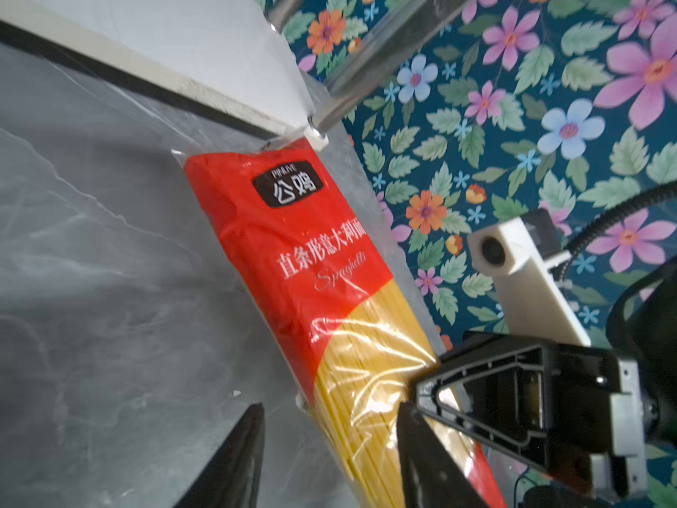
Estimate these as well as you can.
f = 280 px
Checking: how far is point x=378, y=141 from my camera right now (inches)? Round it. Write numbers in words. Twenty-seven inches
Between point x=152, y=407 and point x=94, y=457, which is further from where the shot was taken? Point x=152, y=407
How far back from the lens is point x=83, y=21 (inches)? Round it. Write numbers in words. Six inches
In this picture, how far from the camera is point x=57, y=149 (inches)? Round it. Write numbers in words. Seven inches
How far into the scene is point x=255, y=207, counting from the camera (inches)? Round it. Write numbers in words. Six inches
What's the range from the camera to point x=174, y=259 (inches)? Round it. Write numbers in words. Eight inches
